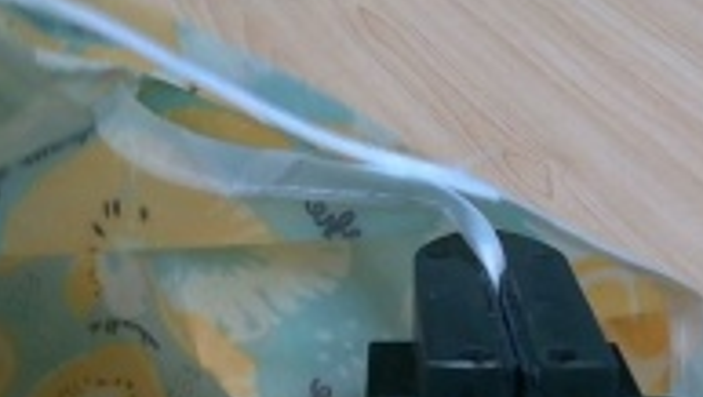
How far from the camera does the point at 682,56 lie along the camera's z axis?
394 mm

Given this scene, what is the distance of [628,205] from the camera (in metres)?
0.329

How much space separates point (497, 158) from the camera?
349 mm

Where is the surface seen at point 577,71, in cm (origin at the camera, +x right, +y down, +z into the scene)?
(11.2, -6.3, 38.8)

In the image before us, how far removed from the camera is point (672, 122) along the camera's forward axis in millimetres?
363

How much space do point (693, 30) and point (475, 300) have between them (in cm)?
37.2

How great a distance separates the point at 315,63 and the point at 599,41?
0.145 metres

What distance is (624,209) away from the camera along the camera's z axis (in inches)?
12.91

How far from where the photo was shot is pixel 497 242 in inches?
4.31

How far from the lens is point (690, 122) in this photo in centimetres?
36.3

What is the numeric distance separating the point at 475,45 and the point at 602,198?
0.113 metres

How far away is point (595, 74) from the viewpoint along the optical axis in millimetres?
387

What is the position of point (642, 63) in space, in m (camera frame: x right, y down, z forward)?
(0.147, -0.068, 0.392)

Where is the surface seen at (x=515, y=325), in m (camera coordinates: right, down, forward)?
(0.018, 0.014, 0.086)

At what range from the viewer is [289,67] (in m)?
0.392
